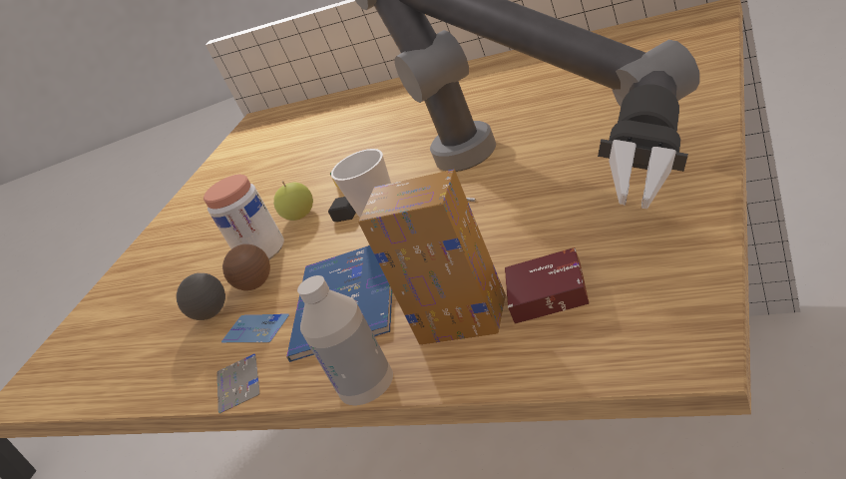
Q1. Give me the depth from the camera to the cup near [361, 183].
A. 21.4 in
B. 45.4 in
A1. B.

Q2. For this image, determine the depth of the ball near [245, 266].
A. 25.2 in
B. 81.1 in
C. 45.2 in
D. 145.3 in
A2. C.

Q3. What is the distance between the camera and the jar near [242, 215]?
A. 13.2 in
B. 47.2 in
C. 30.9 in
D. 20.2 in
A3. B.

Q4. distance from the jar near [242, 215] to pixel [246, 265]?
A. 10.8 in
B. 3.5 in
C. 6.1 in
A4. B.

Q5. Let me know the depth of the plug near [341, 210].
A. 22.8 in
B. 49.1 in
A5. B.

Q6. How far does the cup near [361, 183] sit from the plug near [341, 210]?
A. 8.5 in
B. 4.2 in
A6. B.

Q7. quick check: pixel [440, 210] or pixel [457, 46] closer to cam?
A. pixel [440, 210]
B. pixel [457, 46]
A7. A.

